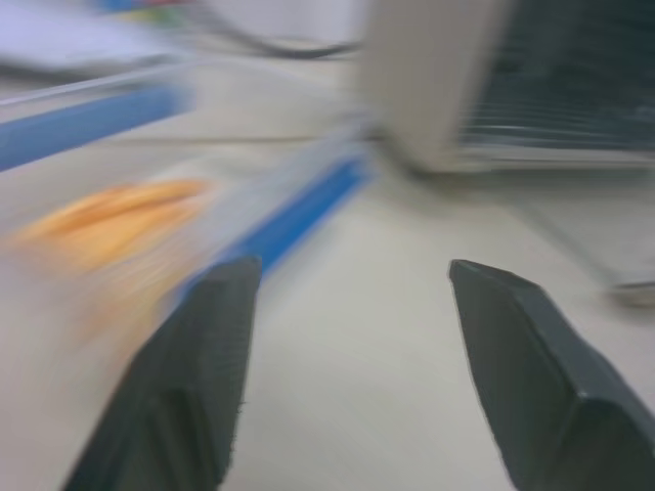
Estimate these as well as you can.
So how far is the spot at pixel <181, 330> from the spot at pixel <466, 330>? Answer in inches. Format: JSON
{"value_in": 2.4}
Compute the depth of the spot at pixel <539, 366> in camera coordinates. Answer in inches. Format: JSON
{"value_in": 2.5}
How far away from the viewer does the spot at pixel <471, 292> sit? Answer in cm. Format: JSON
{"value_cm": 9.1}
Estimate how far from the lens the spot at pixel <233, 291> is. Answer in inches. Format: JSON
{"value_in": 3.2}
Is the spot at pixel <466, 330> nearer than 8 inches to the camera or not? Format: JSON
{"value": true}
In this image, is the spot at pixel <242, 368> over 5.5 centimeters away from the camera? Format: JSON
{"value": true}
